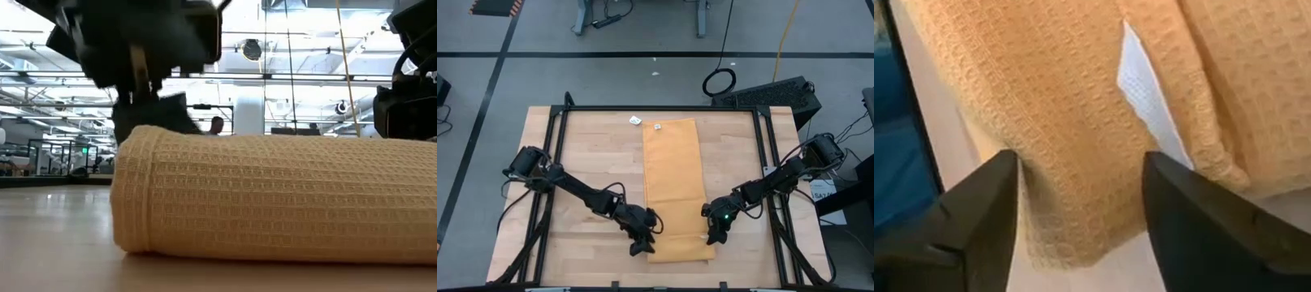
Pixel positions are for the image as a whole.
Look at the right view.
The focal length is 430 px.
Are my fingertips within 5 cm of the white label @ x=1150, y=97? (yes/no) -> Yes.
